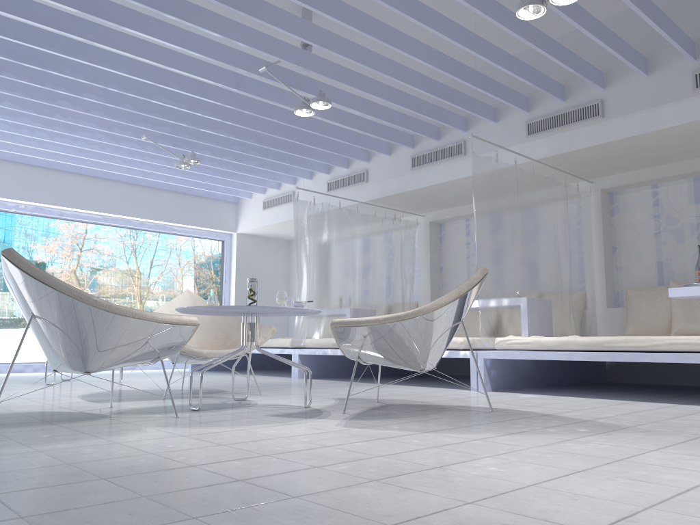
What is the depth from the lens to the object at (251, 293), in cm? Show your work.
Edges: (252, 277), (252, 305)
Physical span across the line of sight ≈ 16.1 cm
Span in the image = 305 − 277 = 28 px
Focal length ≈ 610 px
Depth = focal length × physical span ÷ span in the image = 610 × 16.1 ÷ 28 = 350.8 cm
